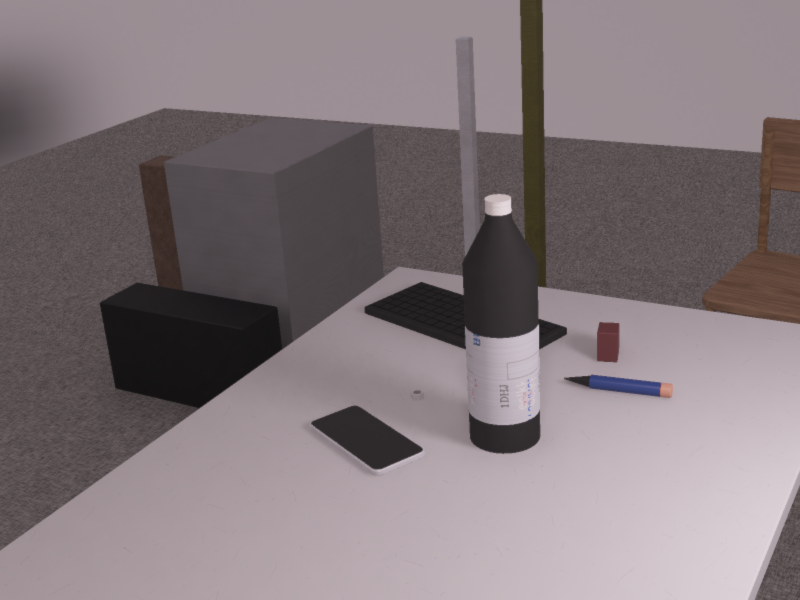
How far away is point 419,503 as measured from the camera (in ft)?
4.114

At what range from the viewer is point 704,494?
4.049 feet

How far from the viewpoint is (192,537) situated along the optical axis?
1.221m

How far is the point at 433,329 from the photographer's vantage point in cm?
165.3

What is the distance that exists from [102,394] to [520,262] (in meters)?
2.657

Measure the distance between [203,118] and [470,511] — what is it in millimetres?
6298

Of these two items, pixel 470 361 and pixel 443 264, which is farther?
pixel 443 264

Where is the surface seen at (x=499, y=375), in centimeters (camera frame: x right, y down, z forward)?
(11.7, 8.9, 130.0)

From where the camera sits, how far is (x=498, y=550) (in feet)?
3.816

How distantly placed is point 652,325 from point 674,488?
0.443m

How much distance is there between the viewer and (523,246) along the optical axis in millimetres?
1265

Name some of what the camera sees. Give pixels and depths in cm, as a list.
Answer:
- phone [367, 440]: 137.5 cm
- bottle [502, 334]: 127.8 cm

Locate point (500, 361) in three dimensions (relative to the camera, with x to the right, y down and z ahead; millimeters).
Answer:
(118, 72, 1292)

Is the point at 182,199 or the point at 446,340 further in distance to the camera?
the point at 182,199

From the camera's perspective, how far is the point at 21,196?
5824mm

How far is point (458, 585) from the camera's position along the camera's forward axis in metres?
1.114

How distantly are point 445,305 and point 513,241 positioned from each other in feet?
1.570

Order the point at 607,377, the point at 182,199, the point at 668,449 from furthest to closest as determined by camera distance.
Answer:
the point at 182,199 → the point at 607,377 → the point at 668,449
